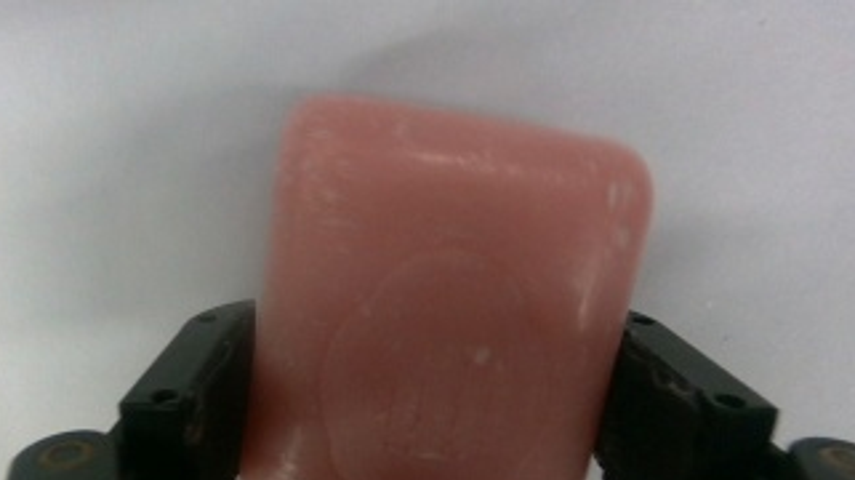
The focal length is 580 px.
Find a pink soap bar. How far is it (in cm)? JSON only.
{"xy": [448, 398], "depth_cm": 7.0}
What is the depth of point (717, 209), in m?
0.106
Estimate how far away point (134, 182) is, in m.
0.104
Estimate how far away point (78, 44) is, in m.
0.099
